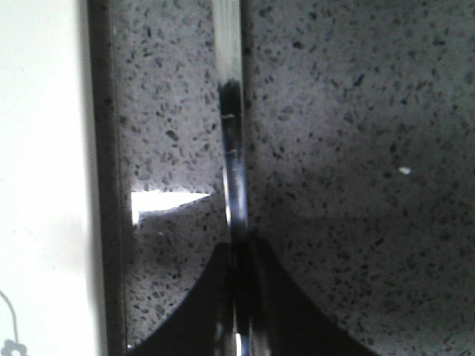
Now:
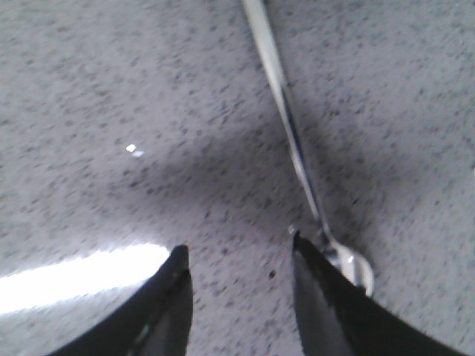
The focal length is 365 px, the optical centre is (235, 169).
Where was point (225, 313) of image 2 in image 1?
out of view
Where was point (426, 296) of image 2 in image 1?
out of view
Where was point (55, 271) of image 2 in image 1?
out of view
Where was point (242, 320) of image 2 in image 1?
out of view
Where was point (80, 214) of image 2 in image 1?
out of view
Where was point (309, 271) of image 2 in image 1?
on the gripper
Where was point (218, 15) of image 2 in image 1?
out of view
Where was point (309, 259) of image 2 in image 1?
on the gripper
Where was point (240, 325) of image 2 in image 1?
out of view
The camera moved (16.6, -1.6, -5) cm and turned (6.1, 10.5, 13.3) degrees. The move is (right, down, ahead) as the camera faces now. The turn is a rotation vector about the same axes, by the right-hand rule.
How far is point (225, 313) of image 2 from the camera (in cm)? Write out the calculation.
In image 1: out of view, so can't triangulate
Depth by eye ≈ 18.7 cm
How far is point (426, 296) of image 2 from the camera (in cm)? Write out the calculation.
In image 1: out of view, so can't triangulate
Depth by eye ≈ 19.6 cm
